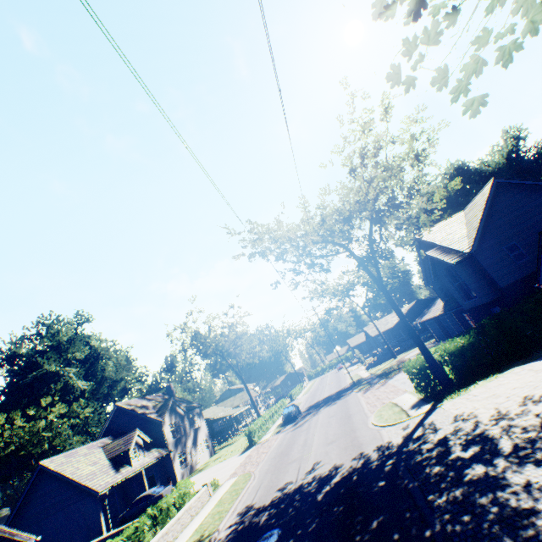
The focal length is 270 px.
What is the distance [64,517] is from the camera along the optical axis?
888 inches

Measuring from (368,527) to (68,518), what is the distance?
91.0 ft

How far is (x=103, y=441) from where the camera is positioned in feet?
98.4

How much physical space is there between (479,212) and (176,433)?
41.0 metres

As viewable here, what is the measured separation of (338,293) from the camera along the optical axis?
47594 mm

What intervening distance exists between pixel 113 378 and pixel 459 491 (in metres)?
72.9

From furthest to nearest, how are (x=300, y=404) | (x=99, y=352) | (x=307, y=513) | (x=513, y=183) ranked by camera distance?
(x=99, y=352), (x=300, y=404), (x=513, y=183), (x=307, y=513)

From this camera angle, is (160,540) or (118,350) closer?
(160,540)

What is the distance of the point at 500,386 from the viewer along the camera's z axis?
42.8 ft

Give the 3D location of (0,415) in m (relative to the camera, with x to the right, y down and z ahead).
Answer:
(-38.50, 20.55, 38.56)

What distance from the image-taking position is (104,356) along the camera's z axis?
62875 millimetres

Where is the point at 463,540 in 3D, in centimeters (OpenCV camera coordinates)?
(425, 594, 597)

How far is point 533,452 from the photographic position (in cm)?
760

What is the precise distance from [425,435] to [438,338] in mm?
30109

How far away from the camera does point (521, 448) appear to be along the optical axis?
8.03 meters

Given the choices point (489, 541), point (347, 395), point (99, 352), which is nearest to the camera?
point (489, 541)

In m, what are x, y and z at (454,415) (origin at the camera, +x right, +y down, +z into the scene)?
(8.43, 6.64, 12.45)

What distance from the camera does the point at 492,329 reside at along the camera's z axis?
1697cm

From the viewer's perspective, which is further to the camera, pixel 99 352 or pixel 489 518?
pixel 99 352

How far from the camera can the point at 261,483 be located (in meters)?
16.5

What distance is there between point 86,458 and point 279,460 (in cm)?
2008

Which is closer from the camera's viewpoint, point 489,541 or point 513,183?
point 489,541

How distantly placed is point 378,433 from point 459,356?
23.2ft
